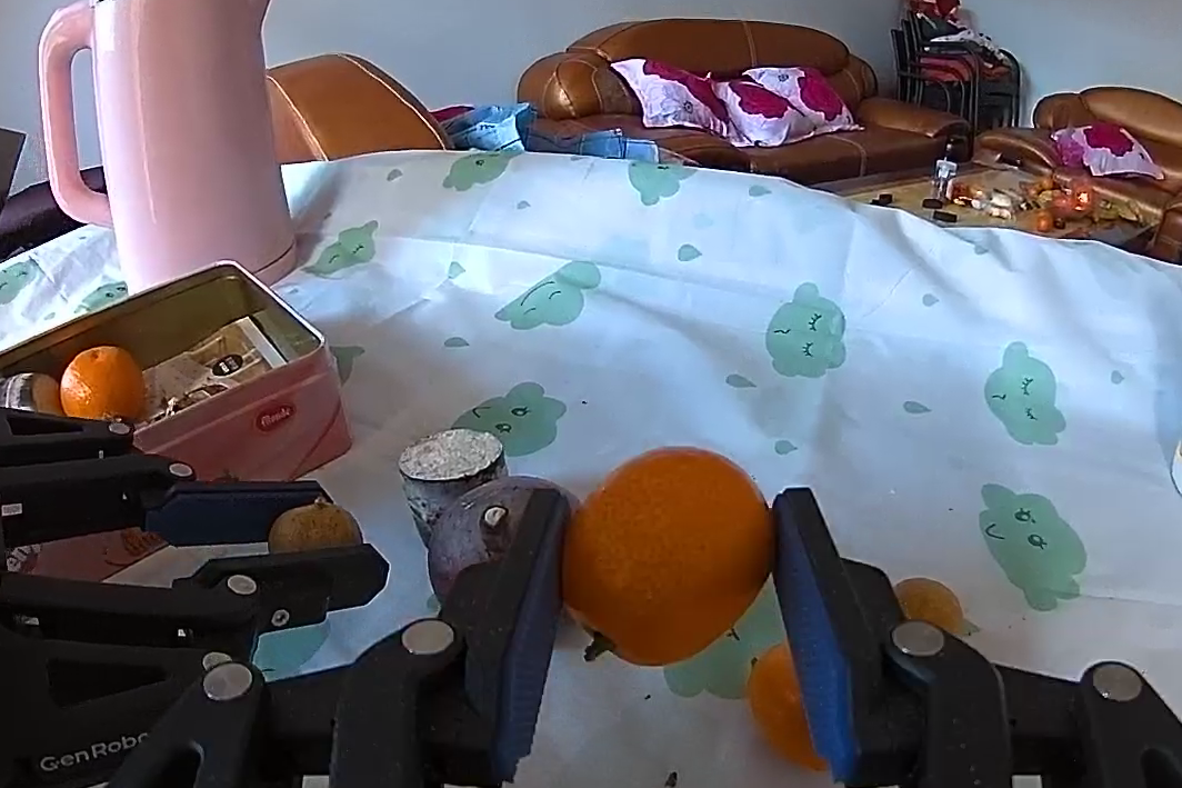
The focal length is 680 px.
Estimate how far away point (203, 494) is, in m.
0.147
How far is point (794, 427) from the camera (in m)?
0.285
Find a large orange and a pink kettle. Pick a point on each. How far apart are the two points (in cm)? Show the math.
Large orange: pixel (672, 546), depth: about 10.5 cm
Pink kettle: pixel (172, 35), depth: about 30.4 cm
Difference across the image: about 36.7 cm
Depth difference = 30.4 - 10.5 = 19.9 cm
Straight-line distance = sqrt(difference across the image^2 + depth difference^2) = sqrt(36.7^2 + 19.9^2) = 41.7 cm
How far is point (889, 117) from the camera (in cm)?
322.8
